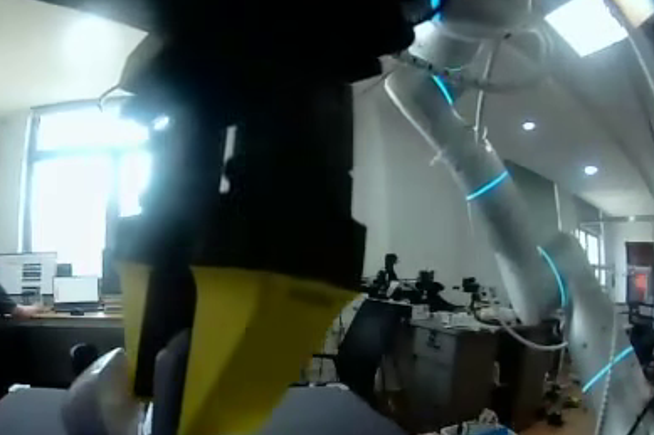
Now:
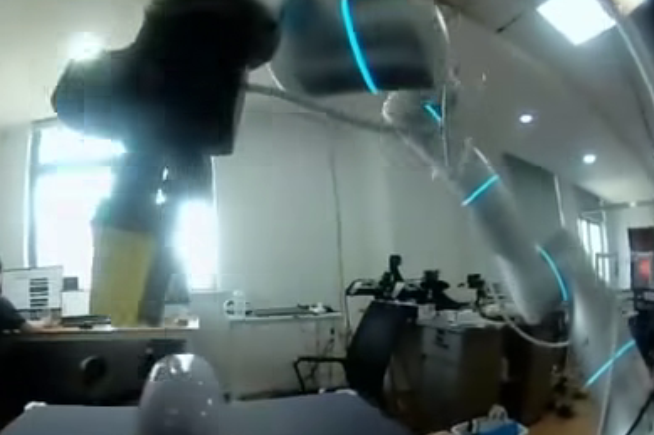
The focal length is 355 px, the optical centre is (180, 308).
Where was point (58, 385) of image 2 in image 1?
[46, 371]
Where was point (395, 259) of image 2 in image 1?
[391, 258]
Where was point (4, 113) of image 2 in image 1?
[3, 98]
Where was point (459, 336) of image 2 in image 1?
[453, 338]
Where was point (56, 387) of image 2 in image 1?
[44, 372]
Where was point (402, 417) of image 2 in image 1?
[394, 417]
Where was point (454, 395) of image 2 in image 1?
[445, 397]
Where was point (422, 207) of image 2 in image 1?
[420, 208]
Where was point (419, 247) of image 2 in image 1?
[416, 248]
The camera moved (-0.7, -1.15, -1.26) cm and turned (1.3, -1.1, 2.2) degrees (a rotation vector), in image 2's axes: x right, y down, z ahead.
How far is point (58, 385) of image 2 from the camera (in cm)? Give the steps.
In image 1: (46, 371)
Lens distortion: too large to triangulate
Depth by eye: about 224.2 cm
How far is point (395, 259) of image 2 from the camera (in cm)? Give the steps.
In image 1: (391, 258)
Lens distortion: too large to triangulate
Depth by eye: about 181.5 cm
